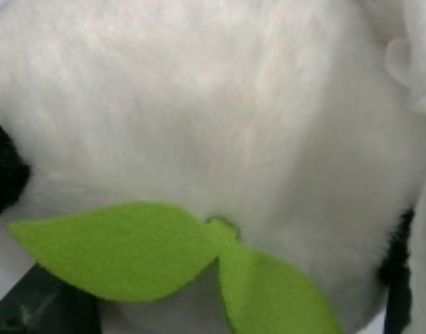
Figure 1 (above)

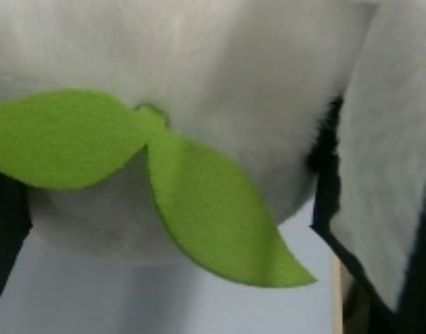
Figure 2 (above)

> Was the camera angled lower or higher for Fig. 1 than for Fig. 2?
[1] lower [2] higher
2
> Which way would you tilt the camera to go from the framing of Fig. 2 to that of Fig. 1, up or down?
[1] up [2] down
1
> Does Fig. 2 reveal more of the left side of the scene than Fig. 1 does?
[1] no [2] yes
1
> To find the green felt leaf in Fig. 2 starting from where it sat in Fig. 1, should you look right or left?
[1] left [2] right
1
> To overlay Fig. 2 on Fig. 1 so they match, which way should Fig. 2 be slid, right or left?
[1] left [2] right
2
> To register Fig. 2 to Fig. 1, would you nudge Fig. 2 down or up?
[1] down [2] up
1
